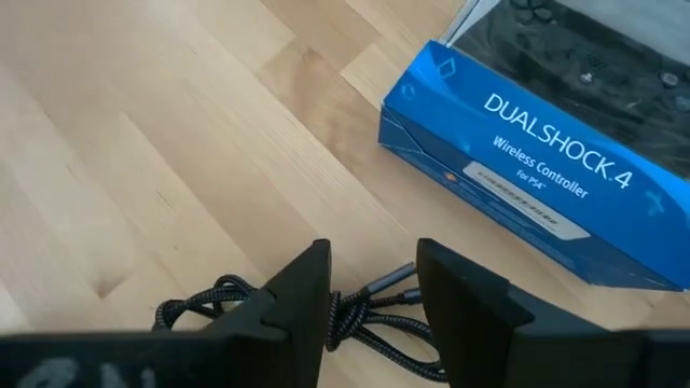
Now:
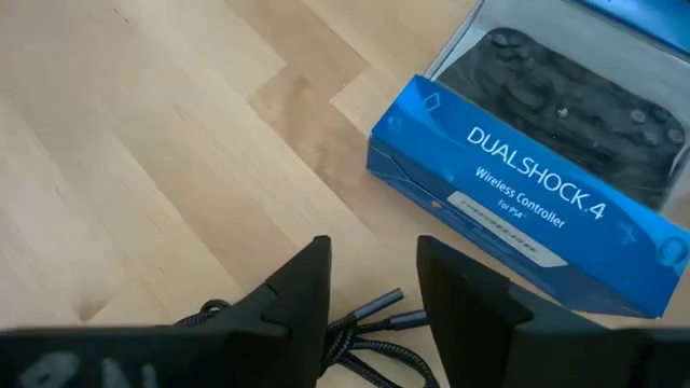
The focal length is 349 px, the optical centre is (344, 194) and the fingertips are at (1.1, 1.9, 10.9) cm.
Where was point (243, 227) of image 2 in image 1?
[254, 204]
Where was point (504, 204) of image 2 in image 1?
[523, 174]
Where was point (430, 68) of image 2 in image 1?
[446, 33]
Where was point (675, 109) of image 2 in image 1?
out of view
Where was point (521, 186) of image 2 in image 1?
[541, 155]
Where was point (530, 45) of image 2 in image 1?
[553, 6]
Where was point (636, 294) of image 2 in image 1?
[663, 266]
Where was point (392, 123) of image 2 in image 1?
[406, 92]
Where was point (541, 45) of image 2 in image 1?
[564, 6]
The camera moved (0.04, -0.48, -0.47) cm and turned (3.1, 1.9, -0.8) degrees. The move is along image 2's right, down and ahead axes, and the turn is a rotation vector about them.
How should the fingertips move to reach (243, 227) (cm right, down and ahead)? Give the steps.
Match in image 1: (254, 204)
Lens distortion: small
Without the rotation = (254, 204) rotated by (-3.1, -1.9, 0.8) degrees = (241, 222)
Disparity in y = 222 - 227 = -5 px, too small to triangulate
Estimated depth ≈ 24.8 cm
Right of the camera = (x - centre x) · depth / focal length = (243 - 344) · 24.8 / 349 = -7.2 cm
Down from the camera = (y - centre y) · depth / focal length = (227 - 194) · 24.8 / 349 = 2.3 cm
From the fingertips = (right, down, depth) - fingertips = (-7.2, 2.3, 24.8) - (1.1, 1.9, 10.9) = (-8.3, 0.4, 13.9) cm
Would the fingertips close on that exact spot? no
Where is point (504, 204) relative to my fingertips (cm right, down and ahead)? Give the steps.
Match in image 1: (523, 174)
Lens distortion: small
Without the rotation = (523, 174) rotated by (-3.1, -1.9, 0.8) degrees = (509, 195)
Disparity in y = 195 - 204 = -9 px, too small to triangulate
Estimated depth ≈ 18.5 cm
Right of the camera = (x - centre x) · depth / focal length = (504 - 344) · 18.5 / 349 = 8.5 cm
Down from the camera = (y - centre y) · depth / focal length = (204 - 194) · 18.5 / 349 = 0.5 cm
From the fingertips = (right, down, depth) - fingertips = (8.5, 0.5, 18.5) - (1.1, 1.9, 10.9) = (7.4, -1.4, 7.6) cm
Would the fingertips close on that exact spot? no
